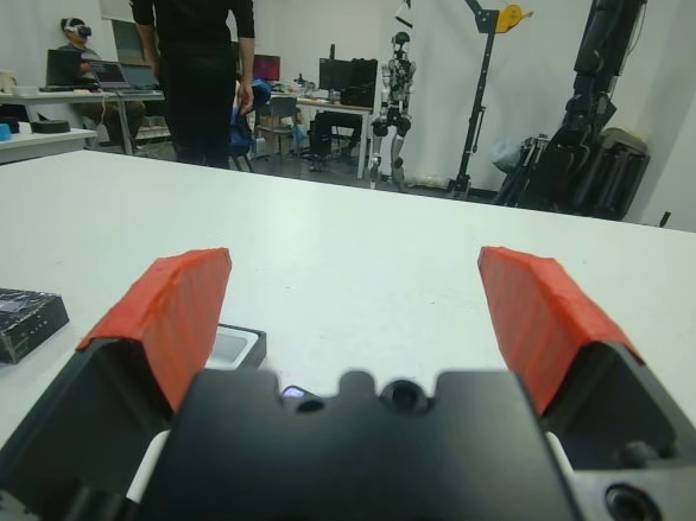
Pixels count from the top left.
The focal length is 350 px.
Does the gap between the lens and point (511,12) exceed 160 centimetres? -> yep
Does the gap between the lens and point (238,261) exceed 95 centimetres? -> nope
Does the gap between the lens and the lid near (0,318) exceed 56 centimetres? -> nope
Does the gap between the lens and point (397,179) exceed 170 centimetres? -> yep
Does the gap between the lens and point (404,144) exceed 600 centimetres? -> nope
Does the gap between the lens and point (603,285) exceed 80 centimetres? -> nope
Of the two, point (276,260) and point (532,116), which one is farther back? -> point (532,116)
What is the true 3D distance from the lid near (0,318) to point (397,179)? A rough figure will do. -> 317 centimetres
